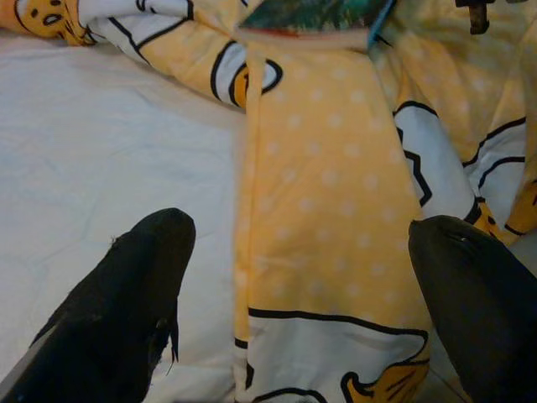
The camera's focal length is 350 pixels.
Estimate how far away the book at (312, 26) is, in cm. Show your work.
Physical span ≈ 14.2 cm
Opposite edges: (237, 26), (382, 26)
Span in the image = 382 - 237 = 145 px
Depth = focal length × physical span / span in the image = 350 × 14.2 / 145 = 34.3 cm
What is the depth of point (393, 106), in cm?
31.0
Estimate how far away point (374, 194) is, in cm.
27.3
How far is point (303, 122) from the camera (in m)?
0.28
